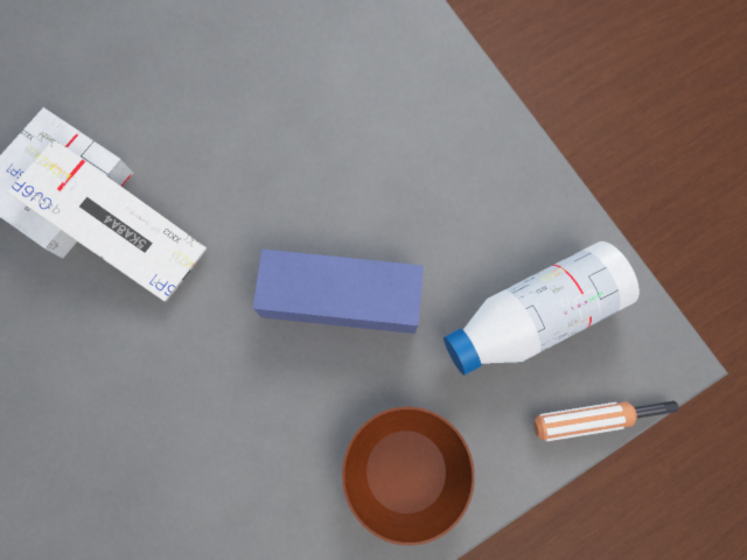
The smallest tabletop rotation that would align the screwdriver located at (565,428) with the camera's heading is 81 degrees.
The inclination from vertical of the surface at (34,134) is 90 degrees.
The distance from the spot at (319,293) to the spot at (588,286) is 18.4 cm.
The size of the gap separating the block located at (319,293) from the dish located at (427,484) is 5.5 cm.
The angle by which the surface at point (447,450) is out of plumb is 36 degrees.
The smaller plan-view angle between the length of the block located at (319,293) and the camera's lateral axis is 6 degrees.
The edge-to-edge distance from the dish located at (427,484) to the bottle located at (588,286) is 3.3 cm.
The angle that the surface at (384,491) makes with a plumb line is 90 degrees.
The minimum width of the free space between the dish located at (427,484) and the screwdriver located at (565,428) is 5.4 cm.
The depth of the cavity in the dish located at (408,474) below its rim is 2.8 cm.
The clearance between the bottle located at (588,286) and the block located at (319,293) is 1.9 cm.
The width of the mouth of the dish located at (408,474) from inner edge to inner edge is 8.4 cm.
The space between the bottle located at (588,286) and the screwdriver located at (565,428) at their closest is 4.0 cm.
